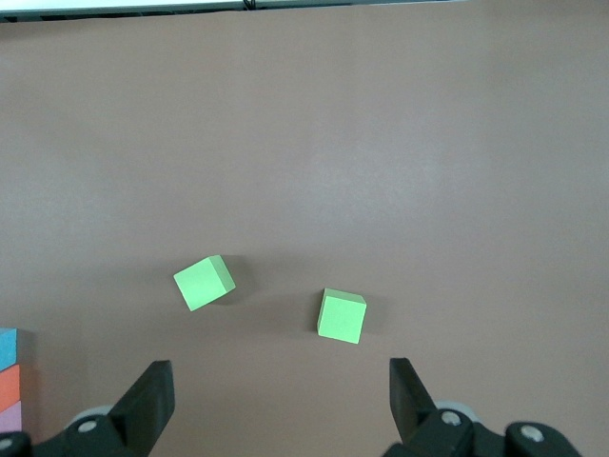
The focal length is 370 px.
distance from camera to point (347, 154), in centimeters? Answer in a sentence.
Point (347, 154) has a depth from the camera of 57.9 cm.
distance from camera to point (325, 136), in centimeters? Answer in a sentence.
Point (325, 136) has a depth from the camera of 57.8 cm.
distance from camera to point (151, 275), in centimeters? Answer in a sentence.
Point (151, 275) has a depth from the camera of 59.2 cm.
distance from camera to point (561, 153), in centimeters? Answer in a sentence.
Point (561, 153) has a depth from the camera of 57.3 cm.
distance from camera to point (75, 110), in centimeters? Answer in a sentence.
Point (75, 110) has a depth from the camera of 58.3 cm.
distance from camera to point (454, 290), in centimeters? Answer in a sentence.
Point (454, 290) has a depth from the camera of 58.5 cm.
